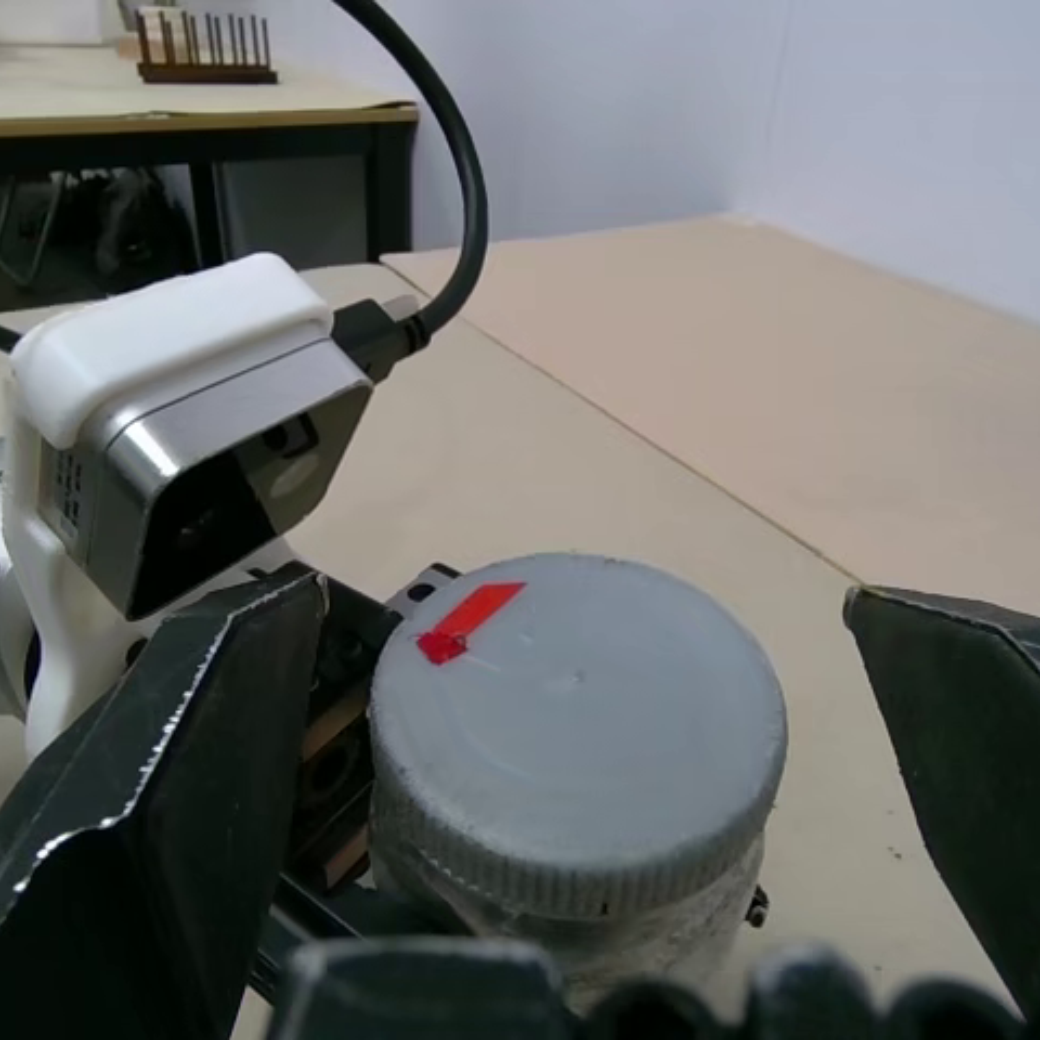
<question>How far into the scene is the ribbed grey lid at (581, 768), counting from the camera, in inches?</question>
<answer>3.5</answer>
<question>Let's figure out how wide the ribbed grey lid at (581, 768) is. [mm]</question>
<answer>44</answer>
